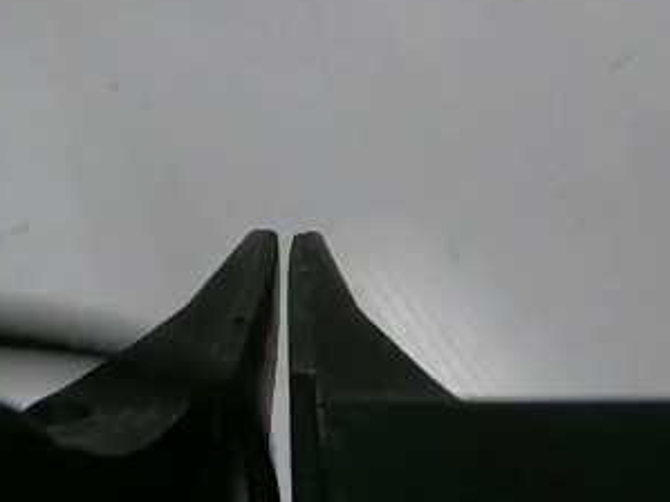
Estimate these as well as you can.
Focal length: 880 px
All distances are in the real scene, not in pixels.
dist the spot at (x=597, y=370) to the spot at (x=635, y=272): 44mm.
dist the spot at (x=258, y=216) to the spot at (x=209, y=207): 27mm.
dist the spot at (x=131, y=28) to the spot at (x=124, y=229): 134mm.
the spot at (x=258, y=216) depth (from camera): 416mm.
